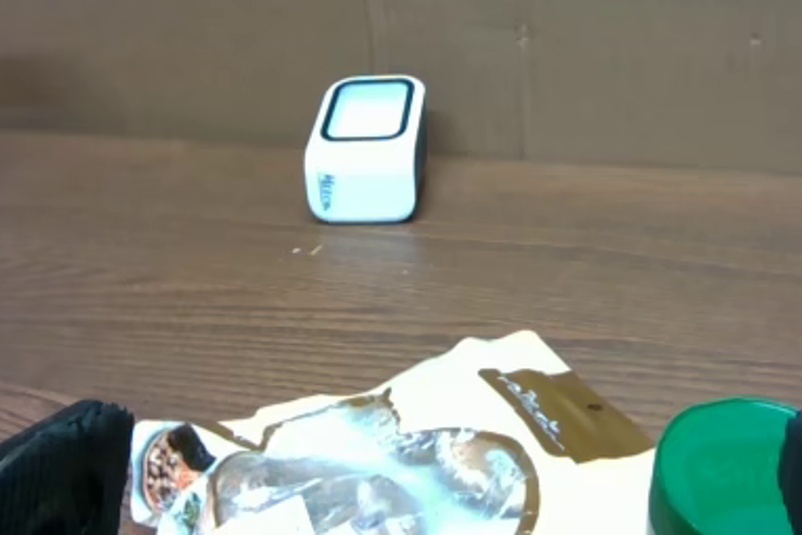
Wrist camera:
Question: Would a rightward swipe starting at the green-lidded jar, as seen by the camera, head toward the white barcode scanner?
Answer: no

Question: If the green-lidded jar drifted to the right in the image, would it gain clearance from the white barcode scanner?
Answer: yes

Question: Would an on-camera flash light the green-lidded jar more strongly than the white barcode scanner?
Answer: yes

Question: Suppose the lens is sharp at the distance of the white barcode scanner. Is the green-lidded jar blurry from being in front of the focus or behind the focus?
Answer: in front of the focus

